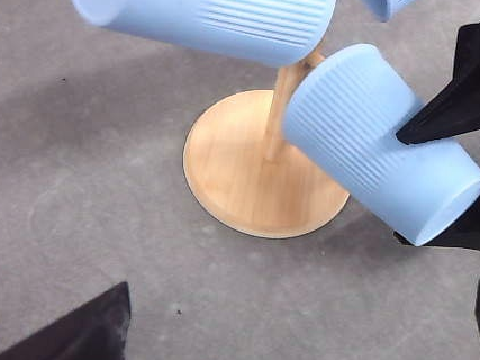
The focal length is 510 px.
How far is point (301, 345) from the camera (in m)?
0.381
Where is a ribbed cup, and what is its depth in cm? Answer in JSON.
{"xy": [349, 108], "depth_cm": 28.3}
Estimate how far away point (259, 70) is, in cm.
52.2
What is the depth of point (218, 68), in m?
0.514
